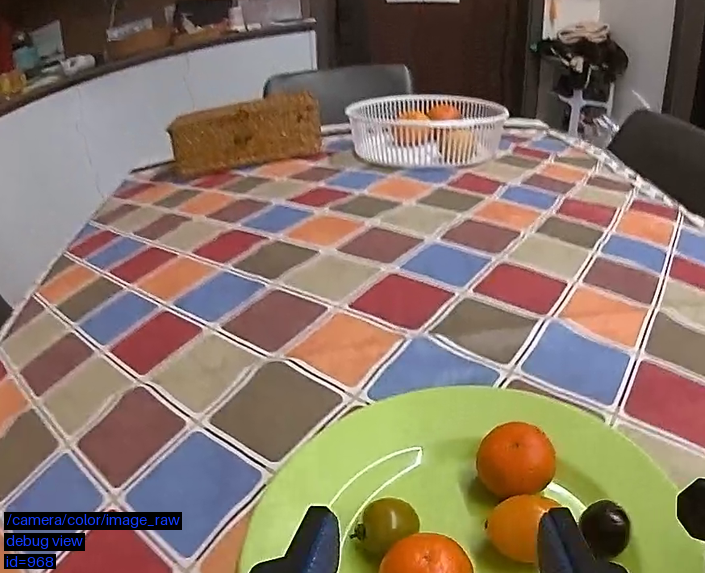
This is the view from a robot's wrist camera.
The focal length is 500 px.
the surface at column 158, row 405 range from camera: 326 mm
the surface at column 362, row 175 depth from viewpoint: 710 mm
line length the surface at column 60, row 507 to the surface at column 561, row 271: 451 mm
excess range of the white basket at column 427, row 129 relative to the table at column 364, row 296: 296 mm
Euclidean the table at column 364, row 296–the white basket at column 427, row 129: 396 mm
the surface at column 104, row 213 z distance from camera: 738 mm
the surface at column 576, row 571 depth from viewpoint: 79 mm
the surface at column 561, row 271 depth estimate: 436 mm
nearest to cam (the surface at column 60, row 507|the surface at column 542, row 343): the surface at column 60, row 507
